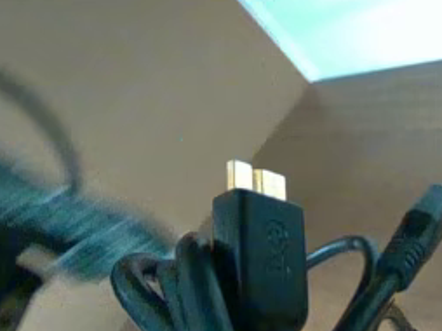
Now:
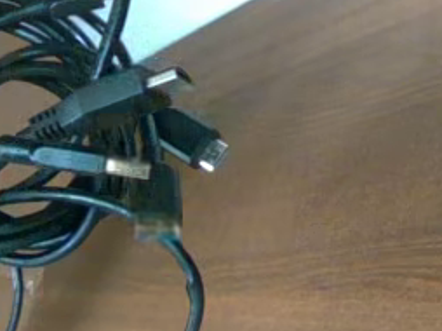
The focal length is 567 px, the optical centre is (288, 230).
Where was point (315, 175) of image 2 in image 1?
out of view
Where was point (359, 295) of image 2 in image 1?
out of view
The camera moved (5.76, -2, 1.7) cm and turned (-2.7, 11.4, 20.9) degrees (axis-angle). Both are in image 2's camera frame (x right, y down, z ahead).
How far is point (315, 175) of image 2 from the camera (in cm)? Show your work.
In image 1: out of view, so can't triangulate
Depth ≈ 57.2 cm
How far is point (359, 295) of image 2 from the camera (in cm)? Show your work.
In image 1: out of view, so can't triangulate
Depth ≈ 48.0 cm
